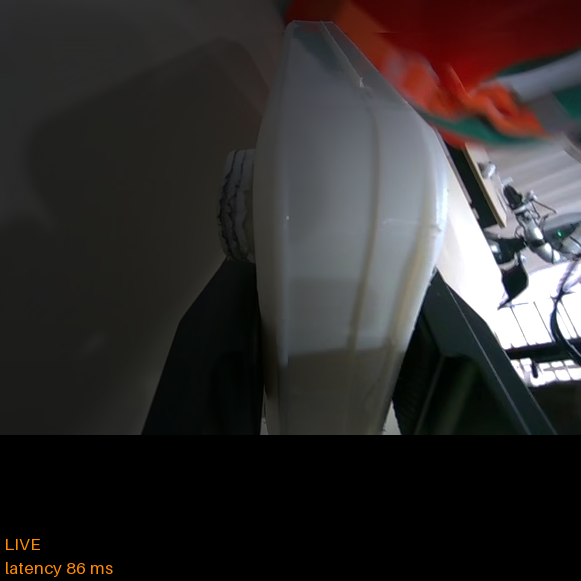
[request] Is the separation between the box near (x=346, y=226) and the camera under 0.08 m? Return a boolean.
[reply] True
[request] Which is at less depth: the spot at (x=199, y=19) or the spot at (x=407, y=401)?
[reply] The spot at (x=407, y=401)
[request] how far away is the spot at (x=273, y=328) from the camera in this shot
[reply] ~0.061 m
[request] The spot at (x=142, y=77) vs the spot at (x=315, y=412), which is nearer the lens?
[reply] The spot at (x=315, y=412)
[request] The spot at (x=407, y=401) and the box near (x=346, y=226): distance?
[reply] ~0.038 m
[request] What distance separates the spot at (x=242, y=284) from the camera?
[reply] ~0.071 m
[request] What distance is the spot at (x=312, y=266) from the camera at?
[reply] ~0.057 m
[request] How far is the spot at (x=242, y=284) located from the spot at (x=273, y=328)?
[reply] ~0.013 m
